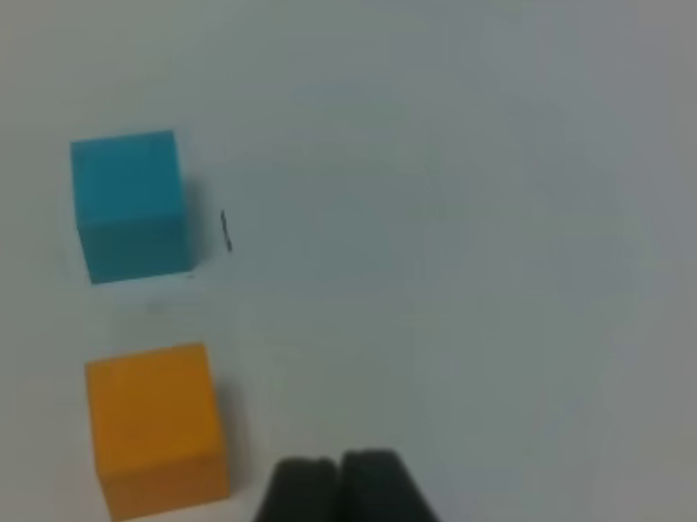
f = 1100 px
- To put the orange cube at (x=161, y=457) at the blue cube at (x=128, y=185), which way in the frame must it move? Answer with up or down.
- Up
- If we want the gripper farther from the blue cube at (x=128, y=185), do we nudge it right or left?
- Right
- What direction should the gripper shift laterally to get farther from the orange cube at (x=161, y=457)?
- Right
